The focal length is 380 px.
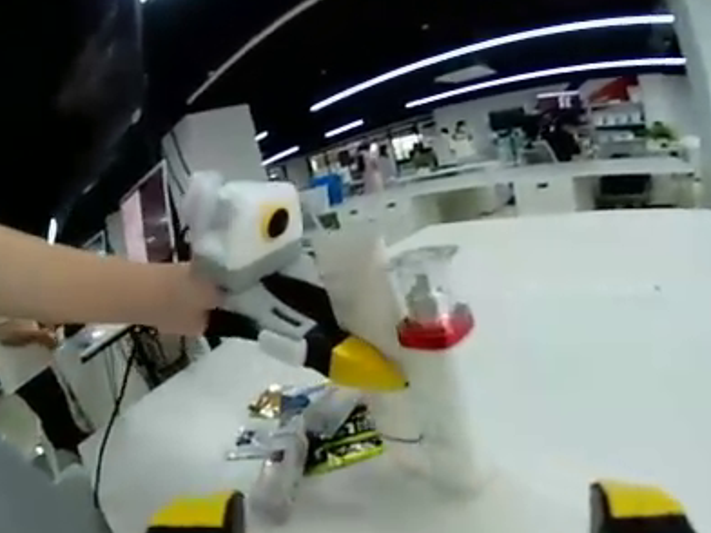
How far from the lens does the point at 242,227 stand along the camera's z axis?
0.241 m

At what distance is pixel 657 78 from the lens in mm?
3693

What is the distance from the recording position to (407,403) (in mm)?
238

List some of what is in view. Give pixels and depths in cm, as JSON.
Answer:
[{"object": "red cap", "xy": [434, 330], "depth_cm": 19.7}]

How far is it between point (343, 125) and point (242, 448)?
5816mm

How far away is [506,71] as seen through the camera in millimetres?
4830

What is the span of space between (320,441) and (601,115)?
579.4 centimetres

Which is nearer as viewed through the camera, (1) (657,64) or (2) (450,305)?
(2) (450,305)

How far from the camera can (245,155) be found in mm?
4961

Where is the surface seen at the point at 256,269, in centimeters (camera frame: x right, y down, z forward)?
(-6.9, 0.1, 25.9)

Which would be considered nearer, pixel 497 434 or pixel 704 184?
pixel 497 434

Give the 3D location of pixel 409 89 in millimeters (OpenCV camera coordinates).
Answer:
(708, -2711, 5305)

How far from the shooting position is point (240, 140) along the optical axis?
16.128 feet

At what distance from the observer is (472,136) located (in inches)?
204.32

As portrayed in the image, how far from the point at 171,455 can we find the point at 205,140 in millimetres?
4945

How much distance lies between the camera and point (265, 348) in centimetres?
24.1

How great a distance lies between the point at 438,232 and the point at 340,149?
4.759 meters

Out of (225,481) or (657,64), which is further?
(657,64)
